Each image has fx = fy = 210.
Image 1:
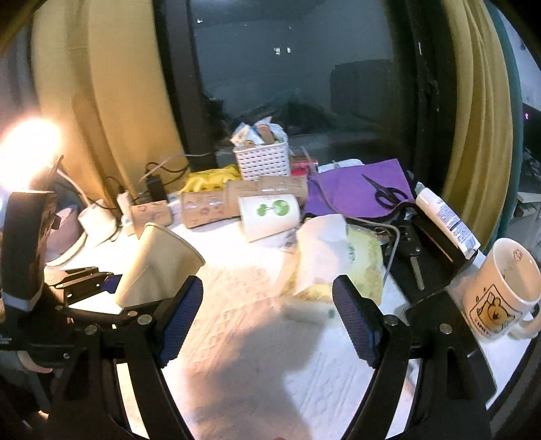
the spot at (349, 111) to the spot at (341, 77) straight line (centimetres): 11.9
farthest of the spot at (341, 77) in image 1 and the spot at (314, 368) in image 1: spot at (341, 77) in image 1
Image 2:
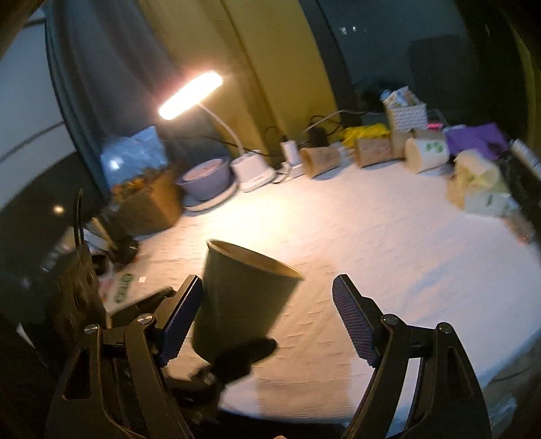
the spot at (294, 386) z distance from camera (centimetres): 15.5
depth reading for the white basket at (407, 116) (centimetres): 36.8
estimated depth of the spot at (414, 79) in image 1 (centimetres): 51.6
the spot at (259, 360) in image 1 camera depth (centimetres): 17.3
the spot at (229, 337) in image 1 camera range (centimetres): 19.9
